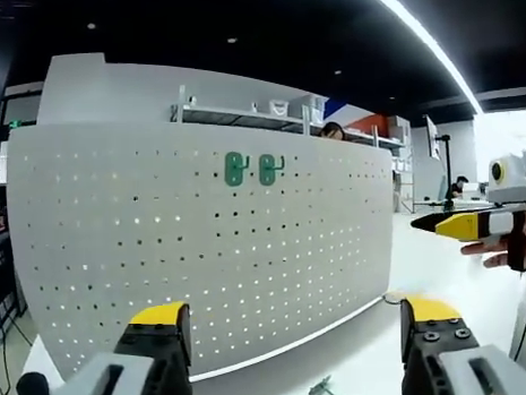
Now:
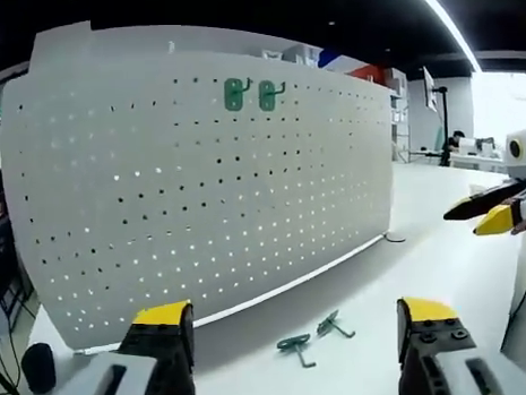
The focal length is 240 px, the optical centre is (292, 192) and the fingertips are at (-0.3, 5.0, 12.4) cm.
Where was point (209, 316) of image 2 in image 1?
[205, 373]
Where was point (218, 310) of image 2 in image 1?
[214, 368]
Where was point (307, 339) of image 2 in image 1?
out of view
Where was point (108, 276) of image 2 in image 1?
[102, 313]
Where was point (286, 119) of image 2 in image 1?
[286, 191]
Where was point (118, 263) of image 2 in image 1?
[113, 302]
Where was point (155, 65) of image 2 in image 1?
[159, 134]
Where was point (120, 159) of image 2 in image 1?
[122, 203]
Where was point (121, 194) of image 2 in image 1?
[121, 238]
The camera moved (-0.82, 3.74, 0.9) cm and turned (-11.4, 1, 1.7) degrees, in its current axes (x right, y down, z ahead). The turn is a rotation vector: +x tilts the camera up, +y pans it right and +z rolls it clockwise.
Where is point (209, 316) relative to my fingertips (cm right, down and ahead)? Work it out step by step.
Match in image 1: (205, 373)
Lens distortion: too large to triangulate
Depth ≈ 30.7 cm
Right of the camera ≈ -12.3 cm
Down from the camera ≈ 18.4 cm
Offset = (right, down, depth) - fingertips = (-12.3, 18.4, 30.7) - (-0.3, 5.0, 12.4) = (-12.0, 13.4, 18.3) cm
Would closing now pinch that exact spot? no
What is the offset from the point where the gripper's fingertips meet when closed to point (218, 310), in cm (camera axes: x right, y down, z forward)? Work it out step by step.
Match in image 1: (214, 368)
Lens distortion: too large to triangulate
Depth ≈ 31.6 cm
Right of the camera ≈ -11.1 cm
Down from the camera ≈ 17.7 cm
Offset = (right, down, depth) - fingertips = (-11.1, 17.7, 31.6) - (-0.3, 5.0, 12.4) = (-10.8, 12.7, 19.2) cm
Would closing now pinch that exact spot? no
